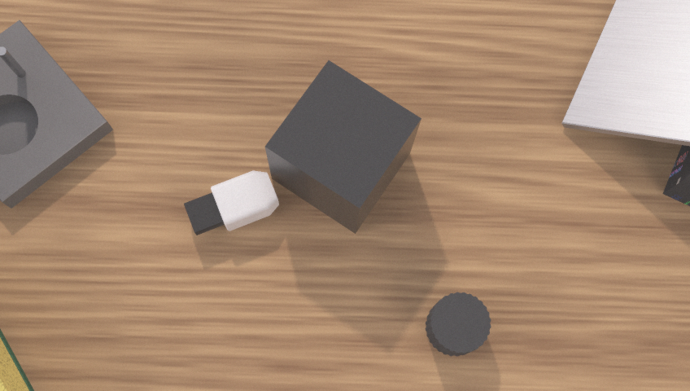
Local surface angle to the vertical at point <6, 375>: 0°
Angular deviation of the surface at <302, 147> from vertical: 90°
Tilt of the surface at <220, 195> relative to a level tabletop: 0°
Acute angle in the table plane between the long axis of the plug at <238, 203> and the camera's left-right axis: 23°
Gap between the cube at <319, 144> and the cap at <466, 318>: 0.05 m
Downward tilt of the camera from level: 75°
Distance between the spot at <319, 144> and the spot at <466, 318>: 0.10 m
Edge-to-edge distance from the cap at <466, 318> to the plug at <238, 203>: 0.09 m
